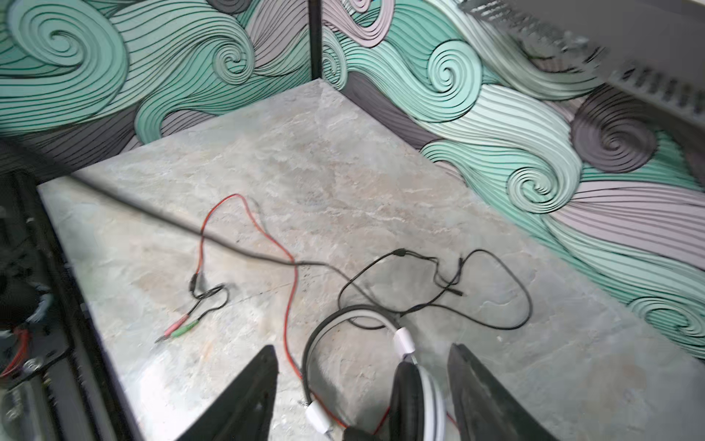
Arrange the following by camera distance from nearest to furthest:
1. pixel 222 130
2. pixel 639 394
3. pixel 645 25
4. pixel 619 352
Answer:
pixel 645 25 → pixel 639 394 → pixel 619 352 → pixel 222 130

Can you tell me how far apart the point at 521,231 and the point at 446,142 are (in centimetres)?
26.9

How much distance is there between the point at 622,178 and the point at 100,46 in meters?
0.990

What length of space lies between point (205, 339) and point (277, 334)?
0.107m

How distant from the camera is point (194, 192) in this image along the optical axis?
0.524m

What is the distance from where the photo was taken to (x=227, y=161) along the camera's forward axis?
58.3 centimetres

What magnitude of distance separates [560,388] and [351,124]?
69.8cm

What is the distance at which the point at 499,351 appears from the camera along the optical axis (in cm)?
42.4

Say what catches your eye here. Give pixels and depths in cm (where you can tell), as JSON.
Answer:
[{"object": "white ear cup", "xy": [415, 397], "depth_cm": 29.0}, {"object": "thin black cable", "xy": [522, 286]}]

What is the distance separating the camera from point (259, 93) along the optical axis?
0.767m

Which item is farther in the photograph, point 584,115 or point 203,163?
point 203,163

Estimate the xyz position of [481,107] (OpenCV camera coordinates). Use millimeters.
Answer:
(259, -224, 541)

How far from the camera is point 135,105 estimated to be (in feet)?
1.874

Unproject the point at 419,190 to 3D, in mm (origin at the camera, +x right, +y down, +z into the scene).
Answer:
(139, -61, 607)

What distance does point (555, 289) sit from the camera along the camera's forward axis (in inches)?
19.89

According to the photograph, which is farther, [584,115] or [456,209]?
[456,209]

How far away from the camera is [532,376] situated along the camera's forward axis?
0.409 meters

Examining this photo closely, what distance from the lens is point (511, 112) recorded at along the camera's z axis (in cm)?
50.5
